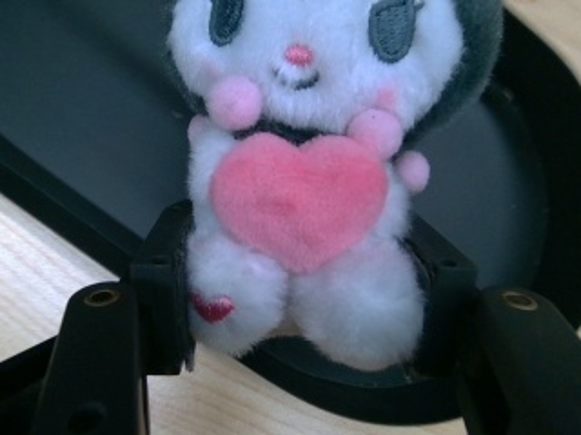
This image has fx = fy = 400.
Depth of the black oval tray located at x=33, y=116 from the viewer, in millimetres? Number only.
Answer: 146
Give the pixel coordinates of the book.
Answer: no book visible
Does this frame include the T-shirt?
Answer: no
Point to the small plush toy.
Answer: x=305, y=191
